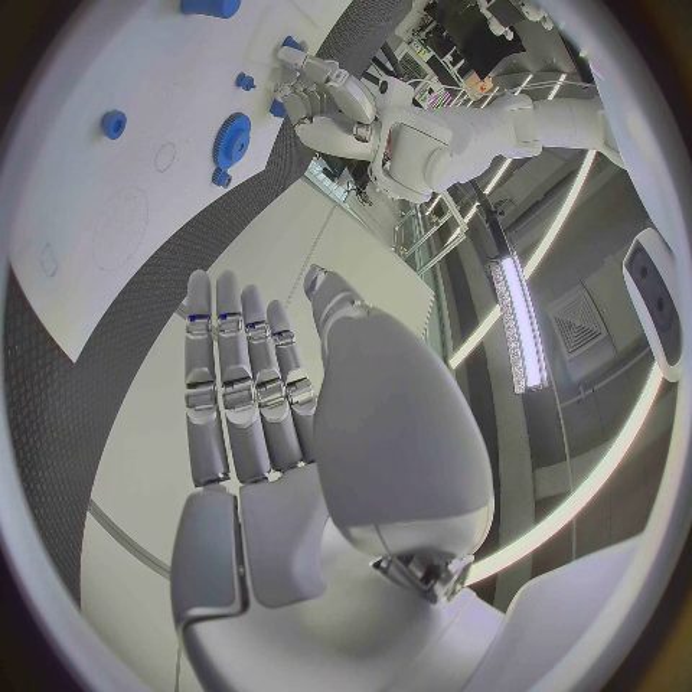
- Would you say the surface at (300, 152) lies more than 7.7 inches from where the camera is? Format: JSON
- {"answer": true}
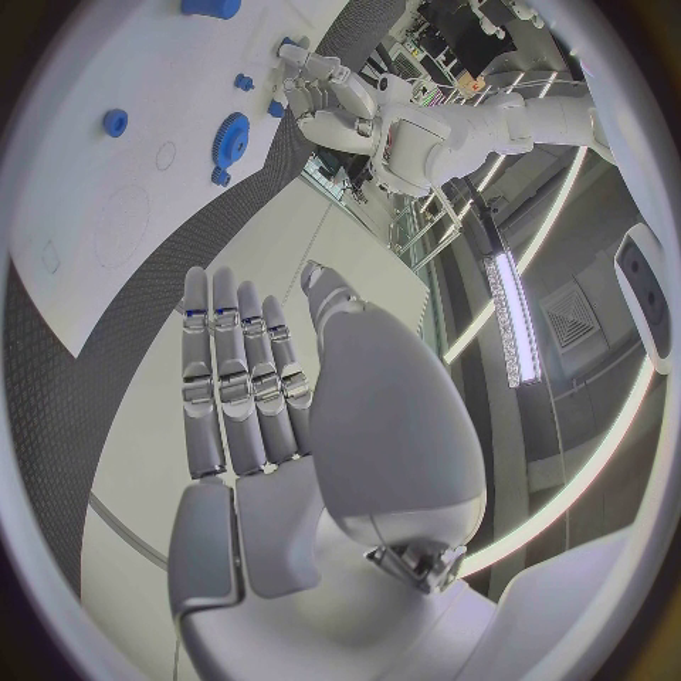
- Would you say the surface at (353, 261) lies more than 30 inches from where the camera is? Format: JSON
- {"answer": true}
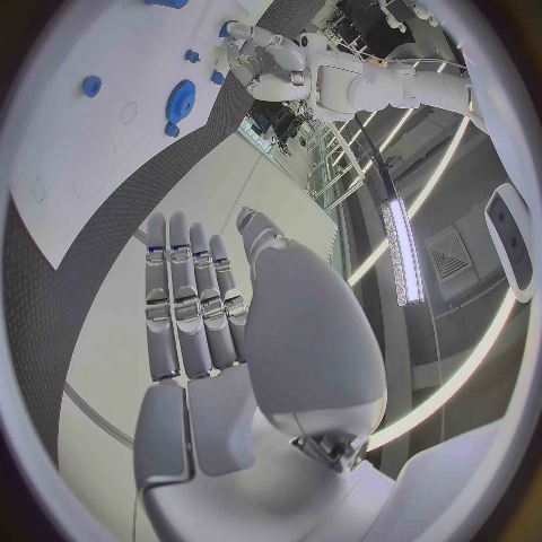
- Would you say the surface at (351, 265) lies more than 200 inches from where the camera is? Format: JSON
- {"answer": false}
